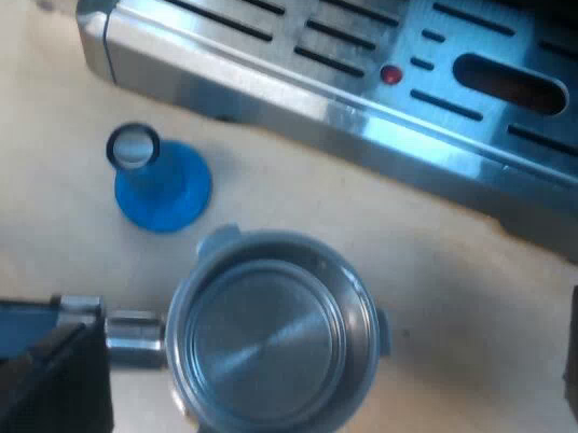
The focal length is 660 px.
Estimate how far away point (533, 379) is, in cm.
33.6
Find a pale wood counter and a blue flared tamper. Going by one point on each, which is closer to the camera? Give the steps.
Pale wood counter: pixel (30, 181), depth: about 36.0 cm
Blue flared tamper: pixel (162, 190), depth: about 32.2 cm
Compare the depths: 32.2 < 36.0
Answer: blue flared tamper
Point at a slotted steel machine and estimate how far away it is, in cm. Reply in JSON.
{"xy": [396, 73], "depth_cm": 31.8}
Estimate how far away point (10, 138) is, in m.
0.37
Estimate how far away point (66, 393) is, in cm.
8.9
